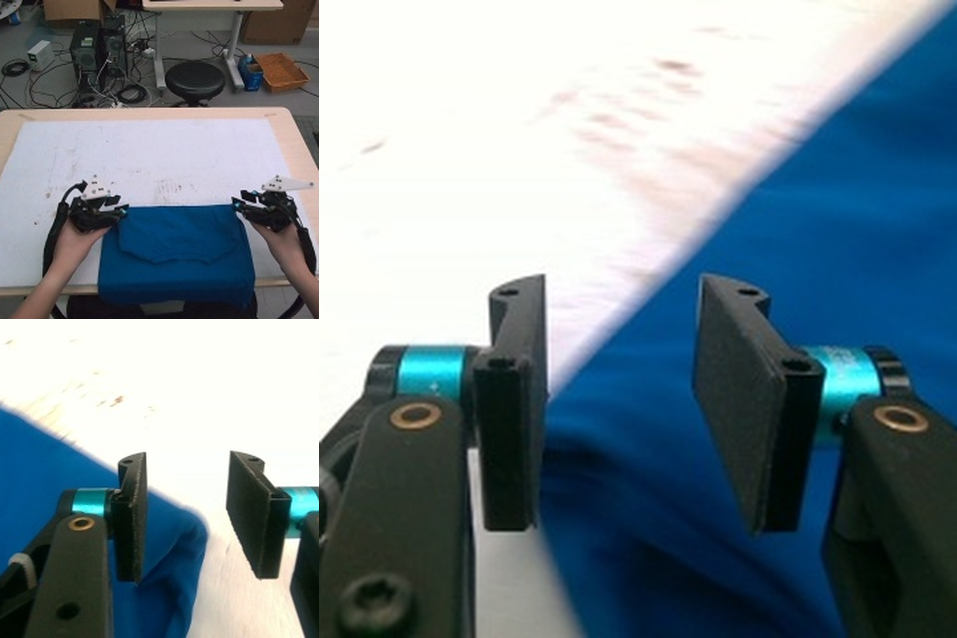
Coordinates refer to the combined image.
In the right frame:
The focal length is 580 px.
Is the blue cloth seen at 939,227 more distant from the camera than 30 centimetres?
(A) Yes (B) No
(B)

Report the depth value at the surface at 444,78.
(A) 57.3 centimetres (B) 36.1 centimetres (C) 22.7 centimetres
(C)

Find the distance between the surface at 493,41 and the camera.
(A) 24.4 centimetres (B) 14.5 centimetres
(A)

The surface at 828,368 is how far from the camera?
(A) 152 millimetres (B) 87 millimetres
(B)

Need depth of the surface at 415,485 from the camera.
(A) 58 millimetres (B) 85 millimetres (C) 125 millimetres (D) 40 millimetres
(A)

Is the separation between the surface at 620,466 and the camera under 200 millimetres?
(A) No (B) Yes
(B)

